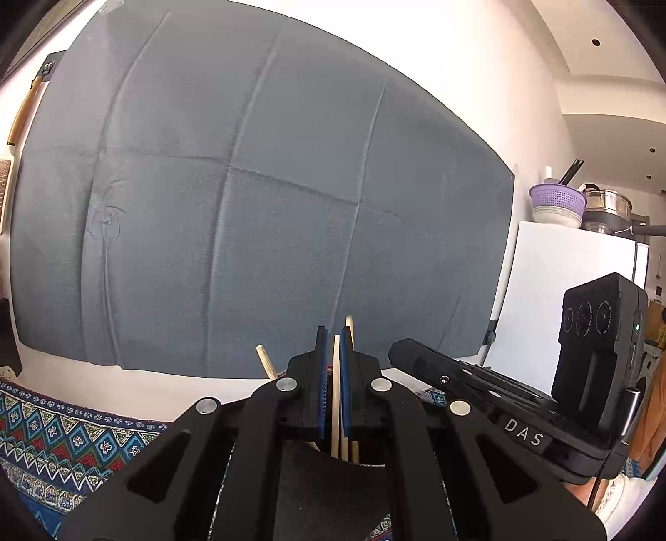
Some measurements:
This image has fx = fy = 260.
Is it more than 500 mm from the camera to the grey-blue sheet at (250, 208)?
no
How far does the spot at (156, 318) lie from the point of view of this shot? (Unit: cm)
28.8 cm or so.
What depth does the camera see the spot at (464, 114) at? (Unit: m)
That's 0.489 m.
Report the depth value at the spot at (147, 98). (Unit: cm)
Roughly 21.5 cm.
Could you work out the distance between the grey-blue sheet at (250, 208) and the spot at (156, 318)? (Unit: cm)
Roughly 20.1 cm in a straight line.
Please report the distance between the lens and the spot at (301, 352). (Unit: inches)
Close to 16.0 in.
